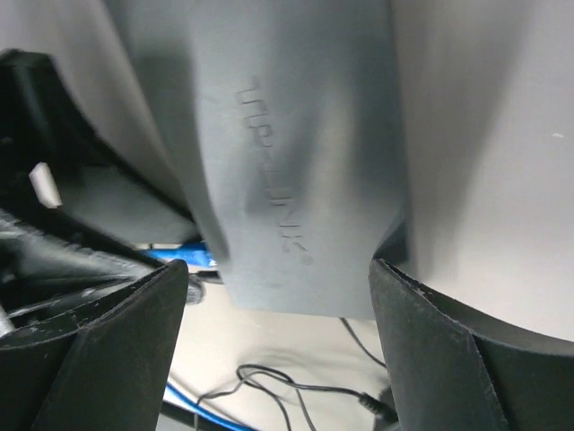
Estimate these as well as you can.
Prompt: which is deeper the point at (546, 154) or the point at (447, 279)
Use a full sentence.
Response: Seen from the camera, of the point at (546, 154) and the point at (447, 279) the further one is the point at (447, 279).

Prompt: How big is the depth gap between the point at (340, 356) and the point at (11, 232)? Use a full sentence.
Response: Along the viewing axis, the point at (340, 356) lies beyond the point at (11, 232) by 0.107 m.

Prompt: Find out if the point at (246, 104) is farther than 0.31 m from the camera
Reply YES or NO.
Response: NO

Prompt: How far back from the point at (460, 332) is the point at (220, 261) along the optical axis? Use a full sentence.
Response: Along the viewing axis, the point at (220, 261) lies beyond the point at (460, 332) by 0.110 m.

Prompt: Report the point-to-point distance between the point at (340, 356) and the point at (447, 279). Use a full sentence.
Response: A string stretched from the point at (340, 356) to the point at (447, 279) would measure 0.099 m.

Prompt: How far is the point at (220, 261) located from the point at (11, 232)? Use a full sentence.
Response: In the real scene, the point at (220, 261) and the point at (11, 232) are separated by 0.090 m, point to point.

